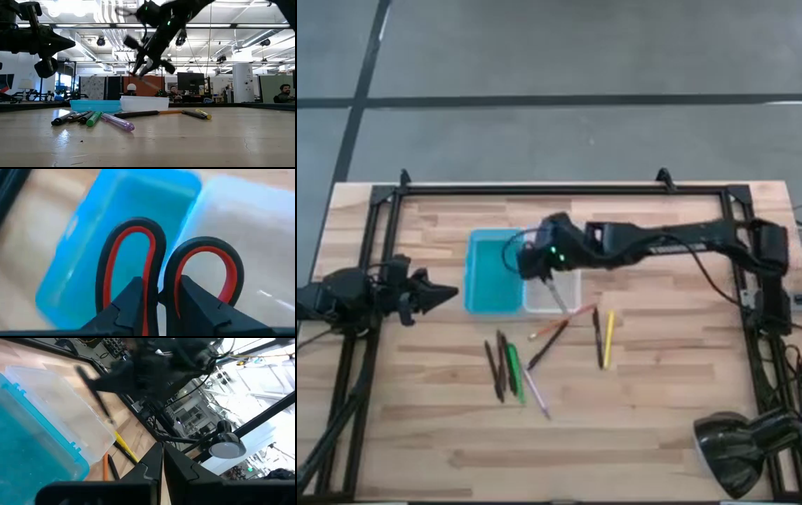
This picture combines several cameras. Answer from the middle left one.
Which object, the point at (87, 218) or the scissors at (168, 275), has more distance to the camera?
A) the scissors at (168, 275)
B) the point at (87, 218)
B) the point at (87, 218)
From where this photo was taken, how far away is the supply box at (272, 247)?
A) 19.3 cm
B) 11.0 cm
A) 19.3 cm
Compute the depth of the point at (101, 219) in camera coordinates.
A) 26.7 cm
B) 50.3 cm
A) 26.7 cm
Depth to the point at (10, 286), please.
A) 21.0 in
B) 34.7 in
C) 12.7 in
C) 12.7 in
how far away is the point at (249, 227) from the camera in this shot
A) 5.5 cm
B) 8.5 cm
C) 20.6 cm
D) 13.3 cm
C) 20.6 cm
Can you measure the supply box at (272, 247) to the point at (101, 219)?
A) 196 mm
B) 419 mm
A) 196 mm
